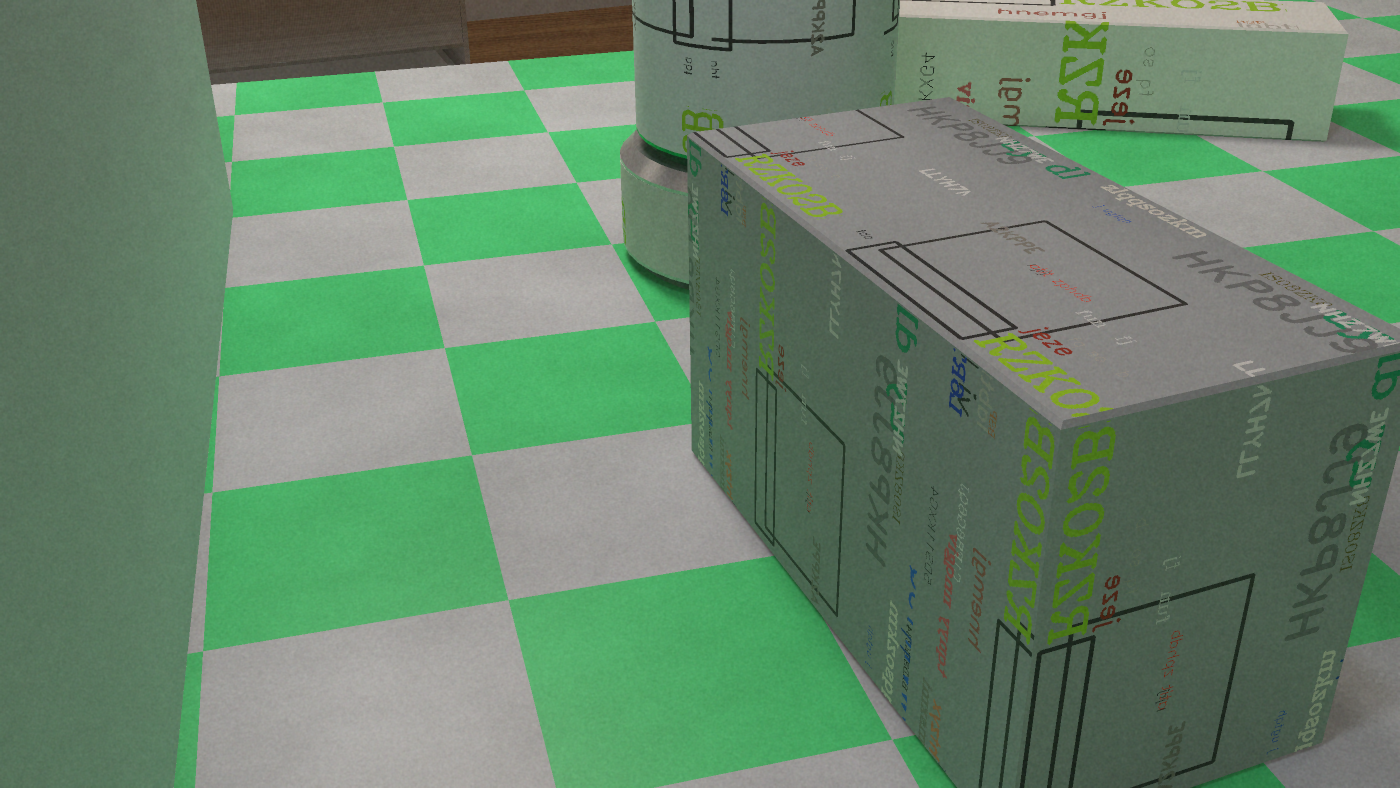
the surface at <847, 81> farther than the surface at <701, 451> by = 5.6 cm
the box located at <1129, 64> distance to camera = 51.1 cm
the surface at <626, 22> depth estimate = 332.5 cm
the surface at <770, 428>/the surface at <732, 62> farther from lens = the surface at <732, 62>
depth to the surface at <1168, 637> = 20.9 cm
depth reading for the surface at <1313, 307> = 21.1 cm
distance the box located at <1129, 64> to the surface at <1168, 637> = 35.1 cm
